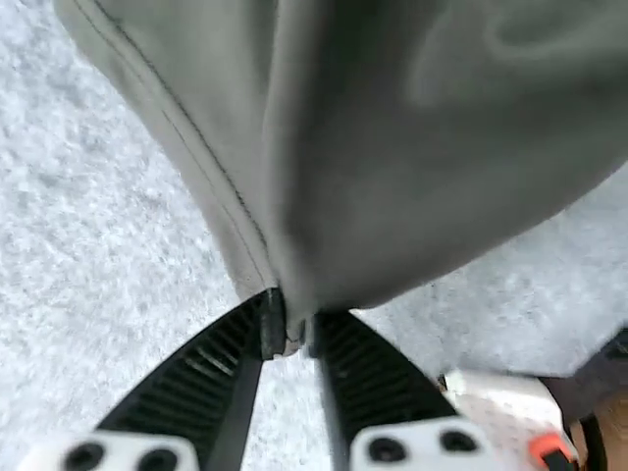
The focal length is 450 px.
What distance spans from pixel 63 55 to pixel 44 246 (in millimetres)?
92

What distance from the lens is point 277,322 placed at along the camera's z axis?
12.6 cm

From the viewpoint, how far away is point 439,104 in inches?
6.79

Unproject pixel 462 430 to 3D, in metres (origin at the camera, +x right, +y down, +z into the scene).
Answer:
(0.027, 0.034, 0.076)

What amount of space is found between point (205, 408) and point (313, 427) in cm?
19.5

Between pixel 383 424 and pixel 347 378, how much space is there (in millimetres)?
15

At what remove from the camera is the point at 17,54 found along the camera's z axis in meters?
0.184

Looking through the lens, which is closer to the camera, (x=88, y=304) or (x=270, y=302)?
(x=270, y=302)

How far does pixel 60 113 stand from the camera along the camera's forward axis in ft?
0.634

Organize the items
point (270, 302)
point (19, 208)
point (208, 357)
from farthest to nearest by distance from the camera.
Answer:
point (19, 208), point (270, 302), point (208, 357)

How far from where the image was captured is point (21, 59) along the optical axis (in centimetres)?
18.5

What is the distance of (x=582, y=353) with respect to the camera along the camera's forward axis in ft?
0.777

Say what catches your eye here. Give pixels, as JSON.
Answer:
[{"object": "olive shirt", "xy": [392, 148]}]

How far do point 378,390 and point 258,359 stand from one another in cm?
3.6

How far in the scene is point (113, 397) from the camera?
25.8 cm

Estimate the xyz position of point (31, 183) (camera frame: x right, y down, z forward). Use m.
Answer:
(-0.124, -0.022, 0.206)

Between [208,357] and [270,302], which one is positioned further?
[270,302]

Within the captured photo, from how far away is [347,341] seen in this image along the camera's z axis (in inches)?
4.23
